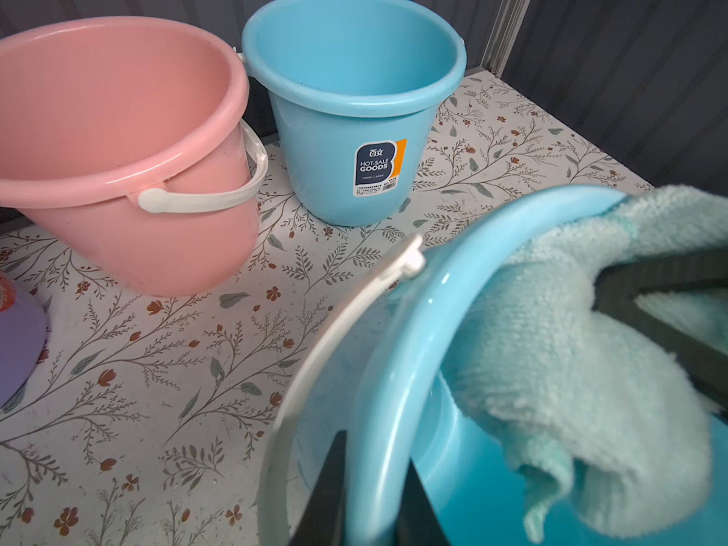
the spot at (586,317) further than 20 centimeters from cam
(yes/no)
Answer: no
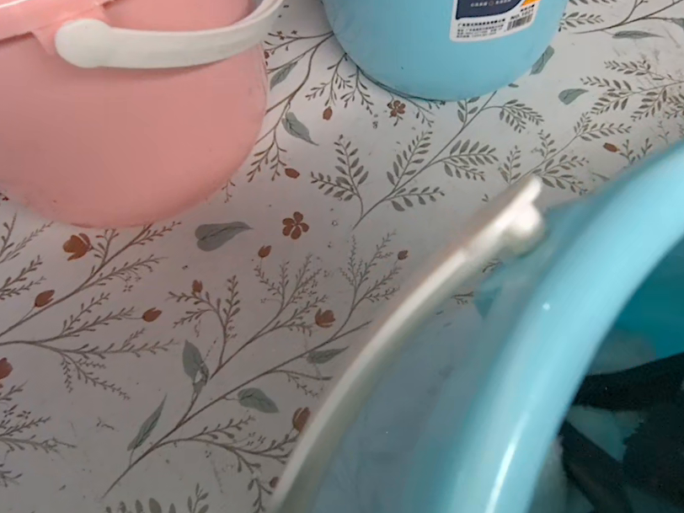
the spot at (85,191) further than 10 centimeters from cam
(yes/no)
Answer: yes
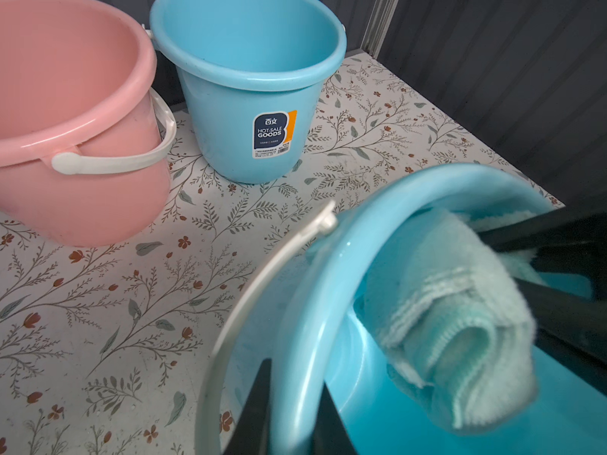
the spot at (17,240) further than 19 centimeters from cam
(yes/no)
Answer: yes
